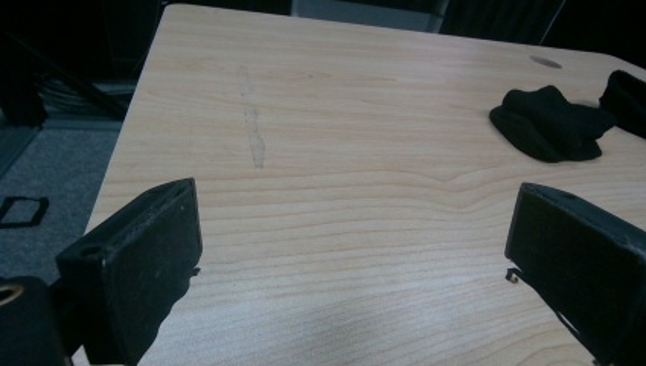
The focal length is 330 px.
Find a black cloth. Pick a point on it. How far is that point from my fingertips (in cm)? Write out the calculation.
Where the fingertips would meet: pixel (353, 202), depth ≈ 11.2 cm
Black cloth: pixel (552, 128), depth ≈ 26.6 cm
Ahead = object depth - fingertip depth = 26.6 - 11.2 = 15.4 cm
Right of the fingertips ≈ 17.7 cm
Down from the fingertips ≈ -5.0 cm
Straight-line distance = √(ahead² + right² + down²) = √(15.4² + 17.7² + (-5.0)²) = 24.0 cm
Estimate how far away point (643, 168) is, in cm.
28.6
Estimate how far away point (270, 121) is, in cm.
23.6
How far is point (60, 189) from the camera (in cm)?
92.0
